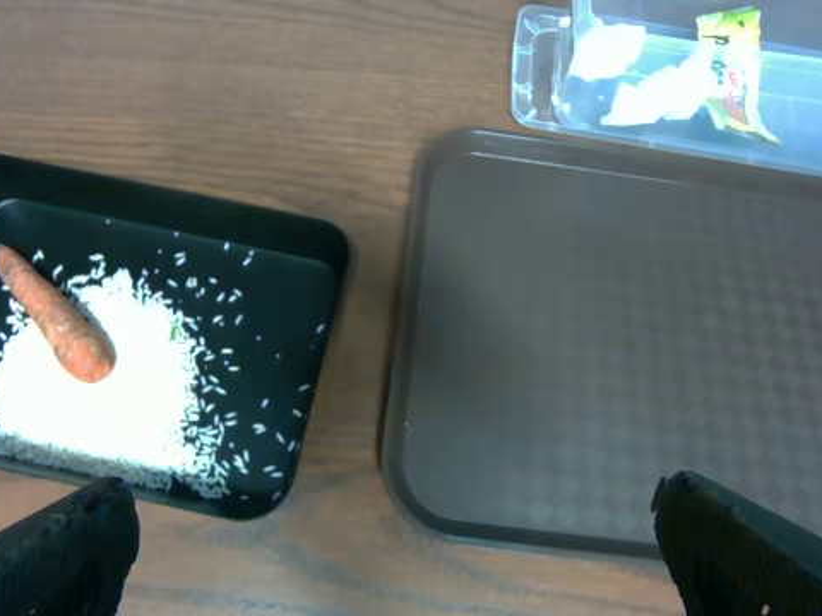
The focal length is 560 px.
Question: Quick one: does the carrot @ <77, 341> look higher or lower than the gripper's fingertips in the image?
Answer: higher

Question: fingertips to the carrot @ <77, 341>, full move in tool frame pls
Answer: 185mm left, 88mm down and 212mm forward

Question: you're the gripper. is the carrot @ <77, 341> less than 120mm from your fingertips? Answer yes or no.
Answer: no

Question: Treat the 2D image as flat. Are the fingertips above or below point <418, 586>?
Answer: above

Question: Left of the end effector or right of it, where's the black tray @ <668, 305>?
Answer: right

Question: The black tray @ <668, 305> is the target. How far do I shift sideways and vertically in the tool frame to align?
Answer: 197mm right and 101mm down

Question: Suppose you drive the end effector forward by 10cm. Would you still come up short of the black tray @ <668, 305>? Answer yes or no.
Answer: yes

